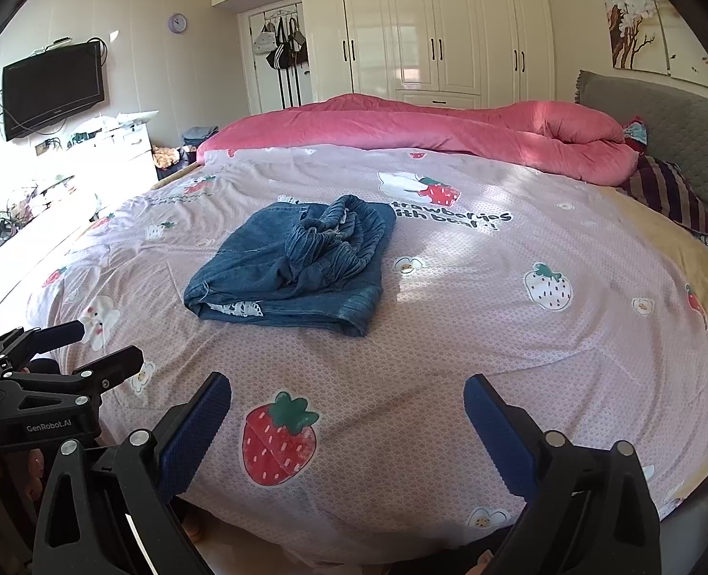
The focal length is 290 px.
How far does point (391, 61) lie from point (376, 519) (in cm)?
294.1

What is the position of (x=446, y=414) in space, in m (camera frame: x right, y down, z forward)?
(0.060, 0.081, 0.168)

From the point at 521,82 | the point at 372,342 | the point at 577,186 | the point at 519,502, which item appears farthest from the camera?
the point at 521,82

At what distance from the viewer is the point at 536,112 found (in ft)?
2.54

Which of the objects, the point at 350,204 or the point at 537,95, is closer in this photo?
the point at 350,204

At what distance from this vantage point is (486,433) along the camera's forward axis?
0.08m

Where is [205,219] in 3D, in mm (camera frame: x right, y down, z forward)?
(-263, -124, 463)

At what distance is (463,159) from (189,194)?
26.51 inches

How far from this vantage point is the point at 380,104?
142.3 cm

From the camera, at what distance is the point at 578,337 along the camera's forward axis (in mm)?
189

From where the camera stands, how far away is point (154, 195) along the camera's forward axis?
66.6 centimetres

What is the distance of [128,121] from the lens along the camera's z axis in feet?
3.62

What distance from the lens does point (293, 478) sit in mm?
151

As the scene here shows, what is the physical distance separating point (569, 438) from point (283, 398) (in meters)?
0.20

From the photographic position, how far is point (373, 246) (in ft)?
0.89

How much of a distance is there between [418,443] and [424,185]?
0.43 meters

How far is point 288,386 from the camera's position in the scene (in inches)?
7.62

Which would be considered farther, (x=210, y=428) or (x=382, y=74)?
(x=382, y=74)

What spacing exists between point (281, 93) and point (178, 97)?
1.42 m

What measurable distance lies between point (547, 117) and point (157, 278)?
1223 mm

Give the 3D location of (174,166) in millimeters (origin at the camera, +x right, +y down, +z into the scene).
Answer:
(-1189, -822, 1559)

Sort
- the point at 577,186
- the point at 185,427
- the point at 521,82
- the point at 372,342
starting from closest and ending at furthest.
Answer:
the point at 185,427
the point at 372,342
the point at 577,186
the point at 521,82

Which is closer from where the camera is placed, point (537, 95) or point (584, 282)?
point (584, 282)
